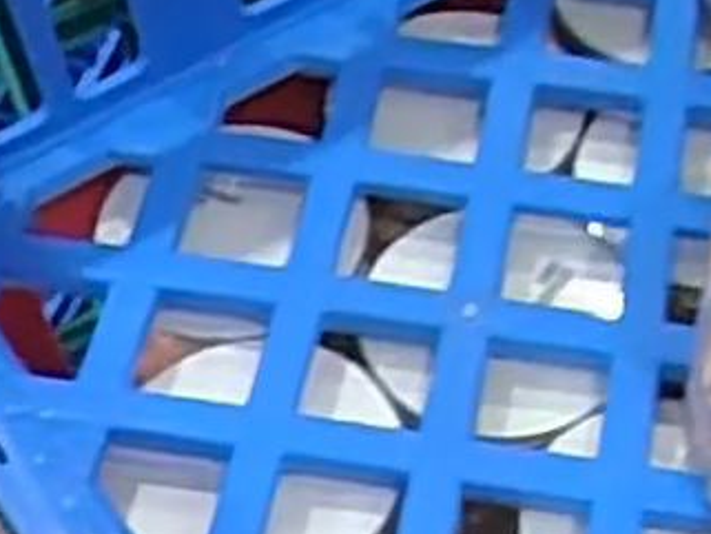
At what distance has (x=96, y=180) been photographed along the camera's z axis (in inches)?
23.10

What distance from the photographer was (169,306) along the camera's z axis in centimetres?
55.0

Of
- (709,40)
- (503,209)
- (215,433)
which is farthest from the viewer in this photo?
(709,40)

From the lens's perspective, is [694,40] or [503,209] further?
[694,40]

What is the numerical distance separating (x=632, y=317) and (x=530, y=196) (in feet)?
0.213

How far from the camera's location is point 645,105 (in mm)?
593

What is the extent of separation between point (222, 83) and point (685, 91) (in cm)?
17.7

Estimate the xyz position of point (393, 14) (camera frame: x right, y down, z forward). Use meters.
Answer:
(0.015, -0.102, 0.641)

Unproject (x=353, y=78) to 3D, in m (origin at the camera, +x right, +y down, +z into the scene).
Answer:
(-0.001, -0.071, 0.601)

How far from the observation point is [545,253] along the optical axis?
1.879 ft

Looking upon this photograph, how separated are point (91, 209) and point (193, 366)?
0.242ft

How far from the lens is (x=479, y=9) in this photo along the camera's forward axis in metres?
0.640

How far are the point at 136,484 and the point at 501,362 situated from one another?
0.128m

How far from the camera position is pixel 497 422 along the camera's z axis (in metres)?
0.528

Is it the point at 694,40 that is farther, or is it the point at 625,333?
the point at 694,40

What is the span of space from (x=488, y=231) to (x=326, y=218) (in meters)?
0.060

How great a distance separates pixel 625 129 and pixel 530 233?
68 mm

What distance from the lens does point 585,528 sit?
494 mm

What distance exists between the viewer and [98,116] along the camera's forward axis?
58.8 centimetres

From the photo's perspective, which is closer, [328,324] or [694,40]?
[328,324]

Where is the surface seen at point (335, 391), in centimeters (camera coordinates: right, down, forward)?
(-0.7, 4.4, 55.2)

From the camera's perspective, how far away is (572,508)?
495 millimetres

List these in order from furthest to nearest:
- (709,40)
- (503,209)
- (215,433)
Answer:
(709,40) > (503,209) > (215,433)
